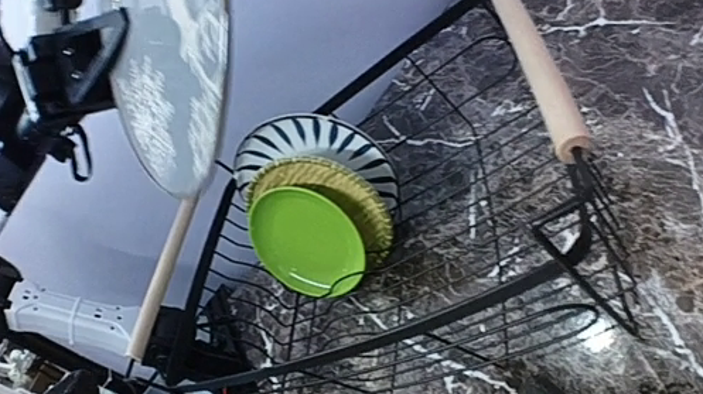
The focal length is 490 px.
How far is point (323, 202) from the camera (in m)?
0.51
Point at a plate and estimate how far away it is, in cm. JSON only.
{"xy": [306, 240], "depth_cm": 55.1}
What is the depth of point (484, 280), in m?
0.42
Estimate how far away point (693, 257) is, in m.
0.27
